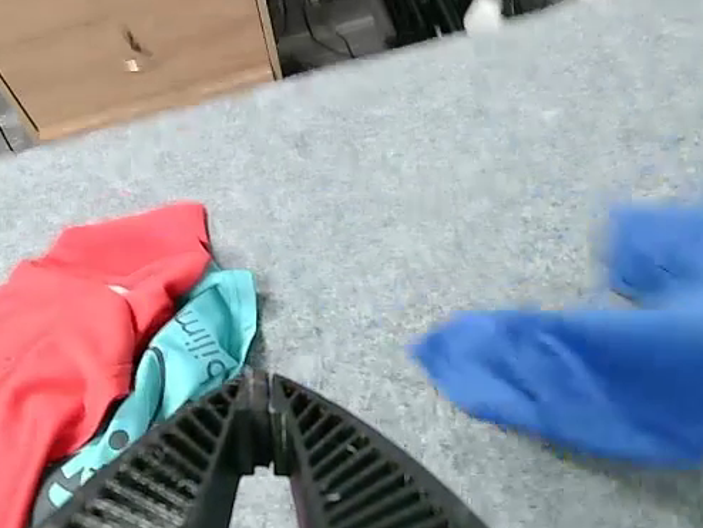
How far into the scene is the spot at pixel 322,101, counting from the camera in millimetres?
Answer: 552 millimeters.
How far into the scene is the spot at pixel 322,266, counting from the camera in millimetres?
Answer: 459 millimeters.
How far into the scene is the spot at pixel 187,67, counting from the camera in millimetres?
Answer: 1281 millimeters.
